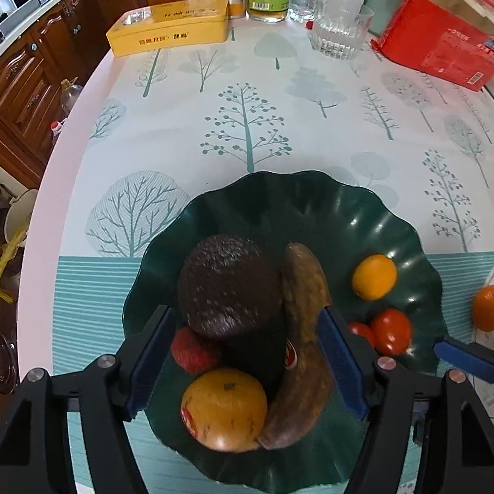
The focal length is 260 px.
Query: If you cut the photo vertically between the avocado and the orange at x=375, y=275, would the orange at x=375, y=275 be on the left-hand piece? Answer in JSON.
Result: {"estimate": "no"}
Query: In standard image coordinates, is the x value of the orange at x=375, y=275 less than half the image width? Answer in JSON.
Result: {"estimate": "no"}
